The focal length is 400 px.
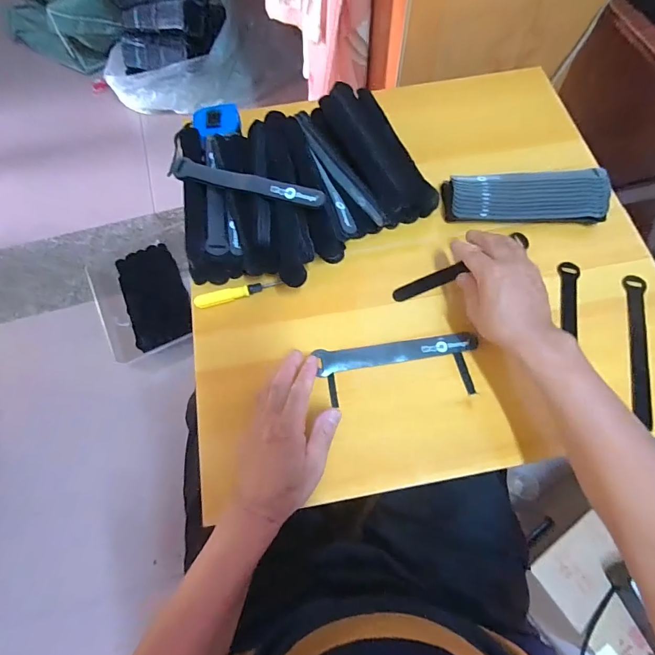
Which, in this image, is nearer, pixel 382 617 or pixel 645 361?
pixel 382 617

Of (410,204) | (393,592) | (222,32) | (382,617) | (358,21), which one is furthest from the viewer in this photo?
(222,32)

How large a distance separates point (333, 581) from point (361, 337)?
0.284m

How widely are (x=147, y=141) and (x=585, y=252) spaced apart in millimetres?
1321

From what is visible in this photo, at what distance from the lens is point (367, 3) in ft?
2.354

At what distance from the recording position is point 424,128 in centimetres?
65.4

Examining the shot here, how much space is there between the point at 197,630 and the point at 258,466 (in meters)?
0.135

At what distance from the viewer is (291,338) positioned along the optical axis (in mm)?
471

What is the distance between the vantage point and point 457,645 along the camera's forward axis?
353mm

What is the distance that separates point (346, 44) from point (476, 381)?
71.3 centimetres

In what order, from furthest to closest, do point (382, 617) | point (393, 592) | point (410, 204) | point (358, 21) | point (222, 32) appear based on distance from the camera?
point (222, 32), point (358, 21), point (410, 204), point (393, 592), point (382, 617)

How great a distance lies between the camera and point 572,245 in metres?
0.535

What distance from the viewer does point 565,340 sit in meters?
0.380

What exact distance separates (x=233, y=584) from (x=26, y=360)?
111.1cm

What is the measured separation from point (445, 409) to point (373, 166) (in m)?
0.317

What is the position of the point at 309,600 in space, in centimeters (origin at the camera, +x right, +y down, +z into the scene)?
(-2.0, 30.9, 45.4)

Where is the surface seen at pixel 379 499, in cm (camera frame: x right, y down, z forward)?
(6.3, 21.1, 49.3)

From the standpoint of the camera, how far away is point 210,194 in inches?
20.06

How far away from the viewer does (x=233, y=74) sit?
51.21 inches

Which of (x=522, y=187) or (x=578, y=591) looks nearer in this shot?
(x=522, y=187)

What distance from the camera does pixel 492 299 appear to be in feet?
1.340

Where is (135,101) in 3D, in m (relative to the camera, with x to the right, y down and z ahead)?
(-0.607, -0.715, 1.272)
